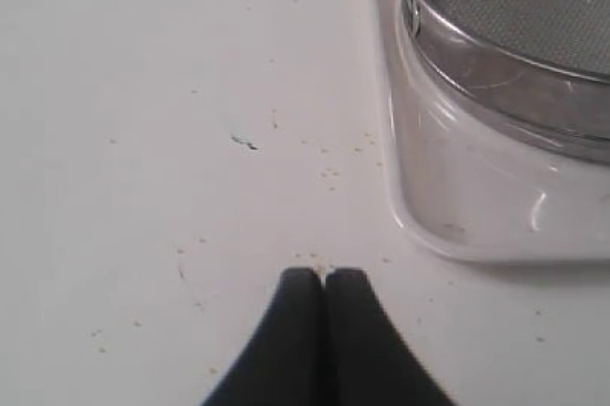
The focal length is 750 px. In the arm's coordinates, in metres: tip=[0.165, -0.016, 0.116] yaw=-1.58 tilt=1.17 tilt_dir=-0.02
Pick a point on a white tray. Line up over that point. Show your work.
White tray: pixel (497, 220)
Going straight down, the gripper lands: below the picture
Offset right in the picture: about 0.071 m
Offset up in the picture: about 0.120 m
Picture right, in the arm's axes = (cos(yaw), sin(yaw)) = (cos(-1.58), sin(-1.58)) = (-0.009, -1.000)
Picture up, in the arm's axes = (-sin(yaw), cos(yaw)) = (1.000, -0.009)
Move = offset right * picture right + offset up * picture up = 0.071 * (-0.009, -1.000) + 0.120 * (1.000, -0.009) = (0.119, -0.072) m
New position = tip + move = (0.165, -0.016) + (0.119, -0.072) = (0.284, -0.088) m
Length of the move = sqrt(0.119^2 + (-0.072)^2) = 0.139 m
Lined up to begin with (within 0.02 m)? 0.139 >= 0.02, so no
